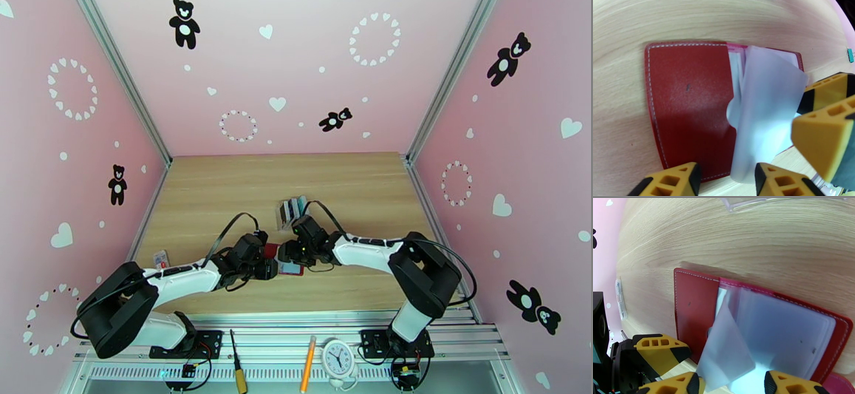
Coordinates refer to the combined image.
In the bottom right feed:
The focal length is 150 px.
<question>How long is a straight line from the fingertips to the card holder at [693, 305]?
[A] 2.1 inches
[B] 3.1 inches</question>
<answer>[B]</answer>
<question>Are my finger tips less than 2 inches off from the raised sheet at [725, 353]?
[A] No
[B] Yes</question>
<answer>[B]</answer>
